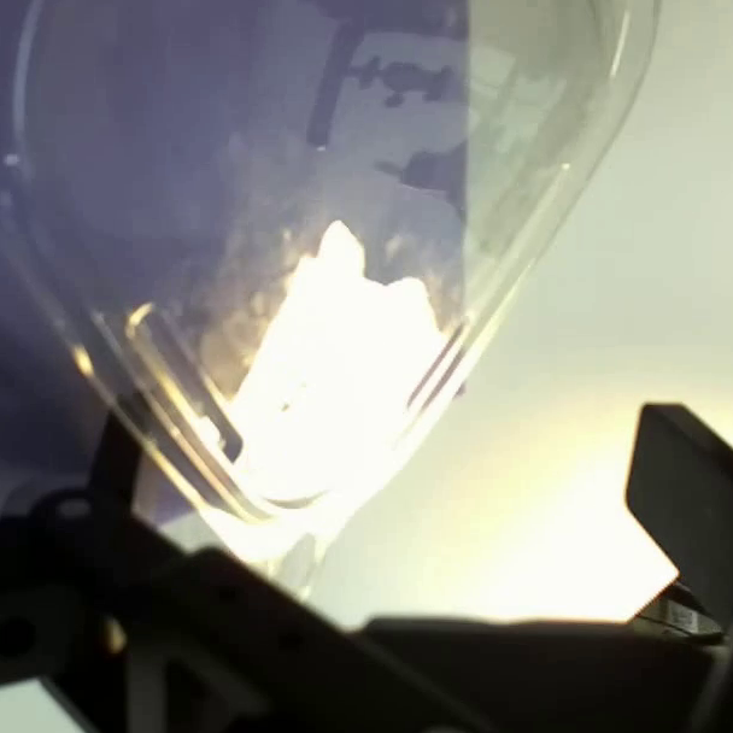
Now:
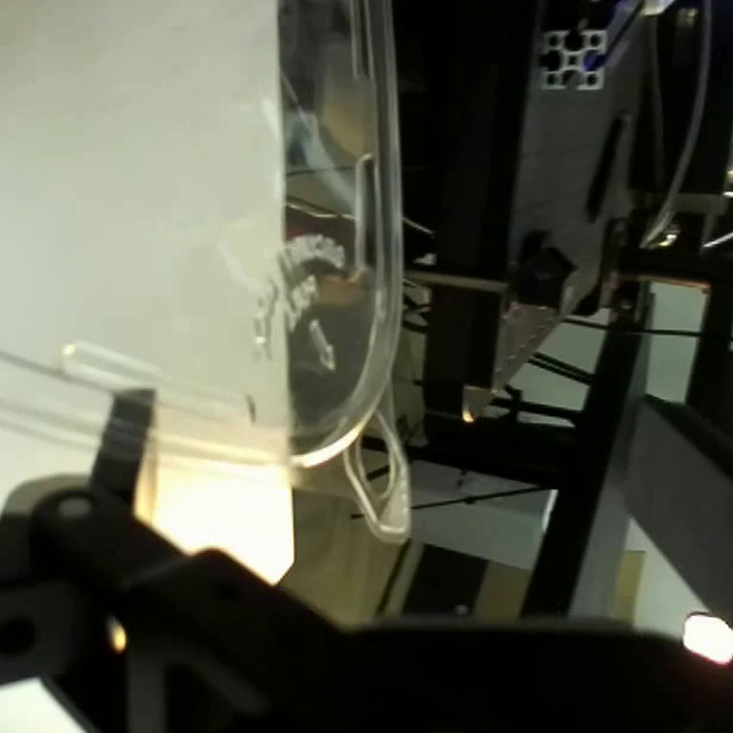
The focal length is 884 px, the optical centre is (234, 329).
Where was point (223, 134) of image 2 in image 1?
out of view
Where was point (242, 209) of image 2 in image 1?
out of view
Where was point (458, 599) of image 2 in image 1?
out of view
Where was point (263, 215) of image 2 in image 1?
out of view
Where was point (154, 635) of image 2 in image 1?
on the gripper
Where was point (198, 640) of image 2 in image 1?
on the gripper
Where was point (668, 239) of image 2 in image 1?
out of view
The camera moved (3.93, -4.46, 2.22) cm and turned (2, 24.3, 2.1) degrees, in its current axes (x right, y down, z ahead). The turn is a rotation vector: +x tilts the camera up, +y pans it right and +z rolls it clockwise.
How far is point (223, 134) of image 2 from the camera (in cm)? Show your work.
Match in image 1: out of view, so can't triangulate
Depth ≈ 29.6 cm
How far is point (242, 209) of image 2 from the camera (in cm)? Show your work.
Match in image 1: out of view, so can't triangulate
Depth ≈ 31.6 cm
